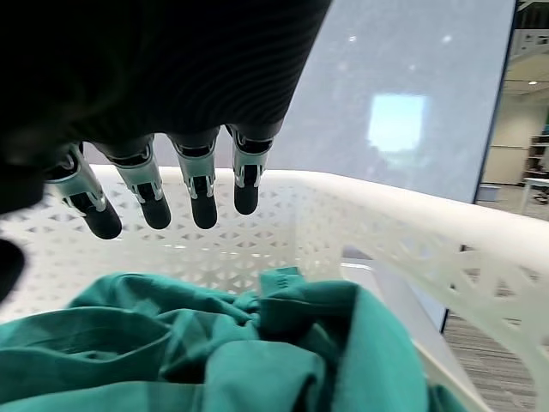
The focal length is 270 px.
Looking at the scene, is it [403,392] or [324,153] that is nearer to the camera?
[403,392]

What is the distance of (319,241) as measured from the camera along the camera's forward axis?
235 mm

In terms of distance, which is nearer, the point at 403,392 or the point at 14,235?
the point at 403,392

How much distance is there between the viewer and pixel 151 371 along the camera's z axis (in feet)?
0.370

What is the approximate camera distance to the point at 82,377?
0.341ft

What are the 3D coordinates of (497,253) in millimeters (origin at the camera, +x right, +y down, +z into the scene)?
(90, 13, 103)

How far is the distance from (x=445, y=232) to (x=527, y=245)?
0.031 m

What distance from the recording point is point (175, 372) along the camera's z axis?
0.370 ft

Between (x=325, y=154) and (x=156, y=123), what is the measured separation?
406 mm

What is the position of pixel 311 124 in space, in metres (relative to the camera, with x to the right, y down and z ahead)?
(0.081, -0.150, 0.434)

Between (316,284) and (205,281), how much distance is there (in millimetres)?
153

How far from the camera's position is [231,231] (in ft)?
0.831

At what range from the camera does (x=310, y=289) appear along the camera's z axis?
13.1 centimetres

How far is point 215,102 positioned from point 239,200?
84mm

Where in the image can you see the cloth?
(257,351)

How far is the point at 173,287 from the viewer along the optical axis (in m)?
0.179

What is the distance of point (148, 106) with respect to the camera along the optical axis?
58 millimetres

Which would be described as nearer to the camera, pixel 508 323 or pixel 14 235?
pixel 508 323
